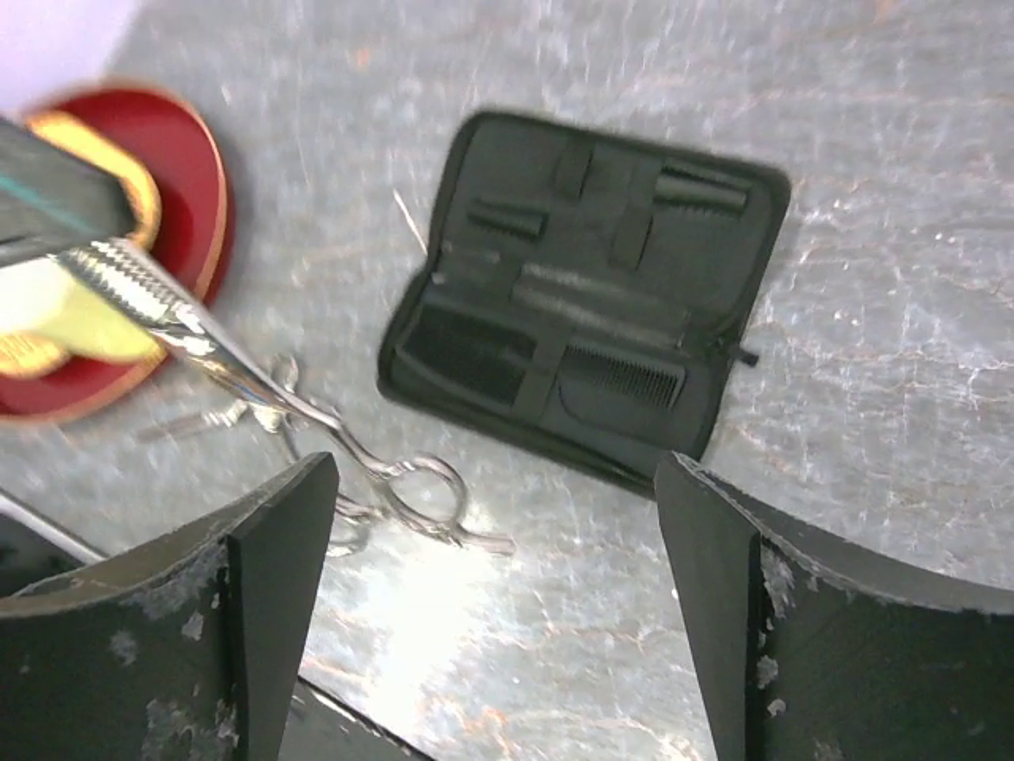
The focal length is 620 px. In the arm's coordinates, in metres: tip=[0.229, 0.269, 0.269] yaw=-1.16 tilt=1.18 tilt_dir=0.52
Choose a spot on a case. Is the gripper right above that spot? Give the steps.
Case: at (567, 321)
Going straight down, the gripper lands at: (607, 532)
Gap right in the image ≈ -0.016 m
Gap up in the image ≈ 0.134 m
Image right, in the arm's axes = (cos(yaw), sin(yaw)) = (cos(-1.16), sin(-1.16)) = (0.399, -0.917)
Image up, in the arm's axes = (-sin(yaw), cos(yaw)) = (0.917, 0.399)
Move = gap right × image right + gap up × image up = -0.016 × (0.399, -0.917) + 0.134 × (0.917, 0.399) = (0.116, 0.068) m
Target = tip + move = (0.229, 0.269) + (0.116, 0.068) = (0.345, 0.337) m
Length of the move = √(0.116² + 0.068²) = 0.134 m
Lined up (within 0.02 m)? 0.134 ≥ 0.02, so no
